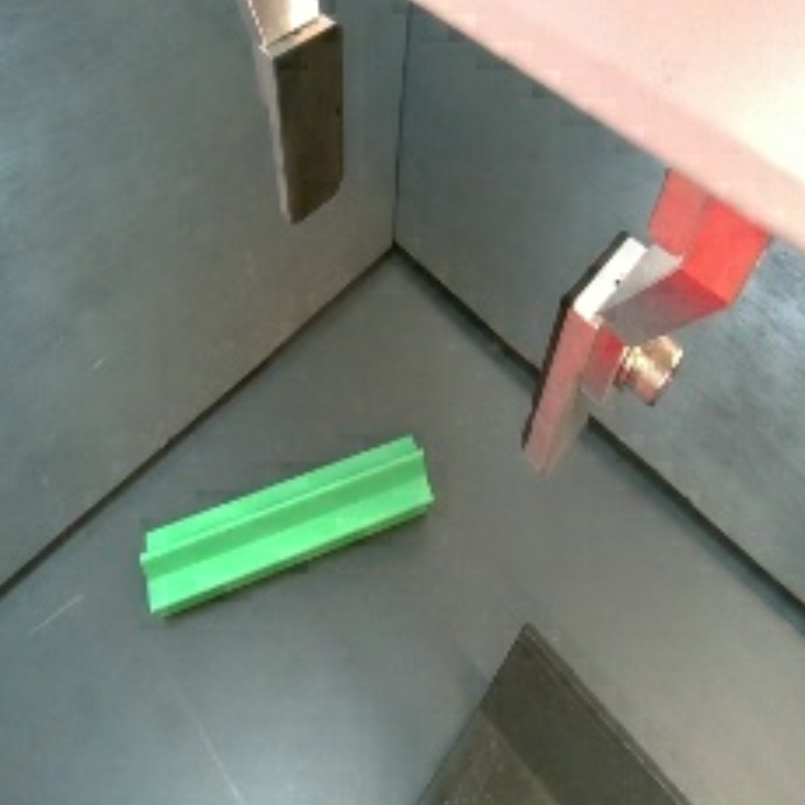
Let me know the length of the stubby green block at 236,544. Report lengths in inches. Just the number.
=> 5.9
